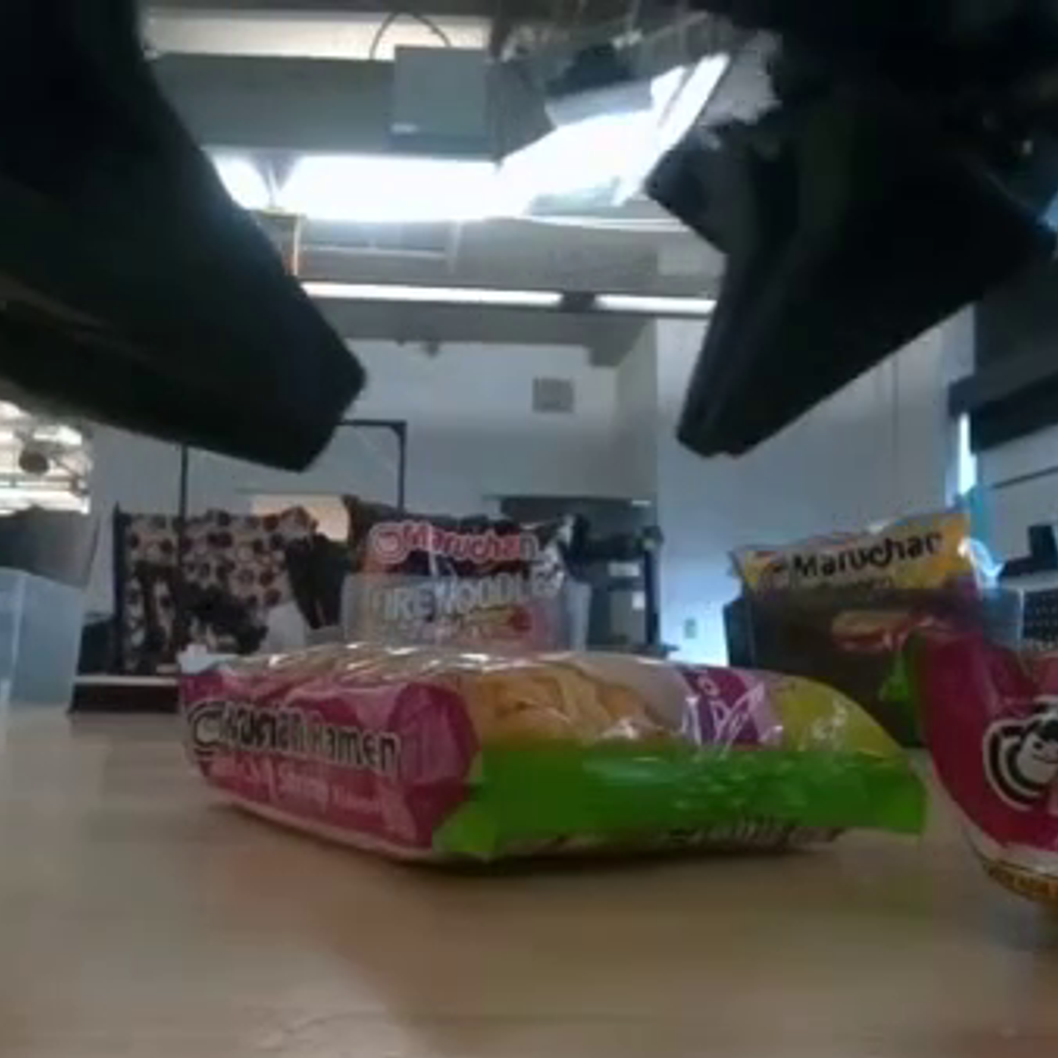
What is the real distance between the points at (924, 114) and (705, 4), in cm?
7.1
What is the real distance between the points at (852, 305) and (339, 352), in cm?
13.9
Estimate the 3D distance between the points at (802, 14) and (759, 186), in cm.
4.1
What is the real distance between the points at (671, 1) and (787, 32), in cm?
3.1
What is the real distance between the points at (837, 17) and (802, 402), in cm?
10.0
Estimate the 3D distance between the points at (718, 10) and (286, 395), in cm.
17.8
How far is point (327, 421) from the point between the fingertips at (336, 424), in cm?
1.7
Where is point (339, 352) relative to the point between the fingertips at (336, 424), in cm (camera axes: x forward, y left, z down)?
-1.7, -0.1, -0.9
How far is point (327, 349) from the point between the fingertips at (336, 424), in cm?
2.0
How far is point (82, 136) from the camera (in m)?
0.154
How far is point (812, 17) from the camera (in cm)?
25.0
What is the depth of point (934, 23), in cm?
22.0
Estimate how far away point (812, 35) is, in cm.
26.1
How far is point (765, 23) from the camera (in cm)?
25.8
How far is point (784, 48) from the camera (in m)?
0.266
